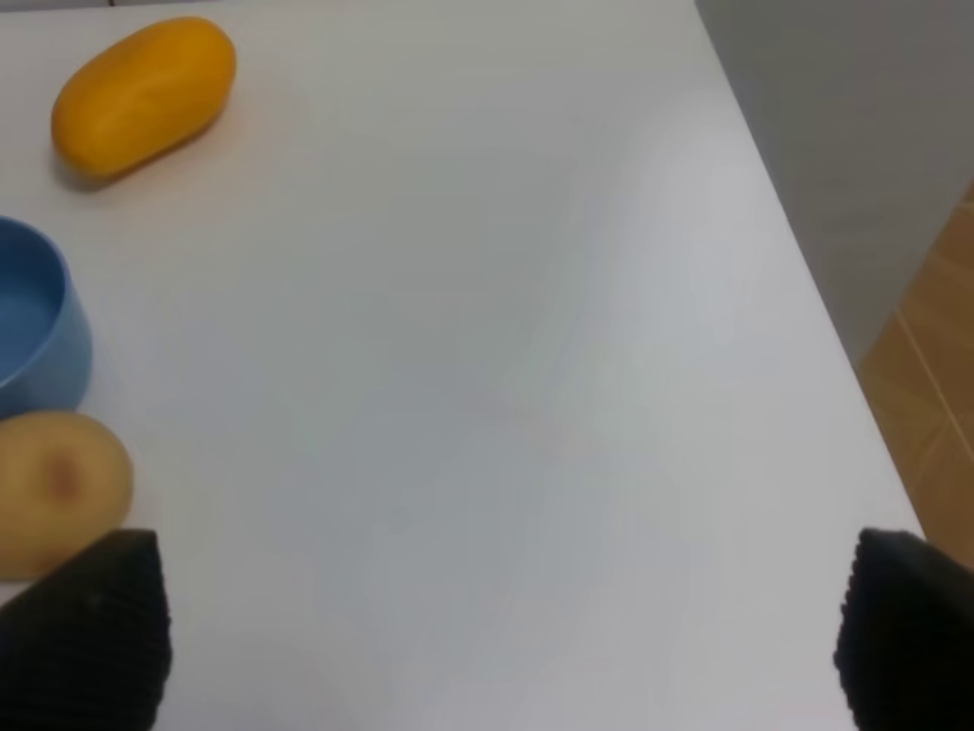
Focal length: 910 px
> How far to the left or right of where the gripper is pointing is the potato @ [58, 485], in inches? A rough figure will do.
Something like 6 in to the left.
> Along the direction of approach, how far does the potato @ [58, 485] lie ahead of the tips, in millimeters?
208 mm from the fingertips.
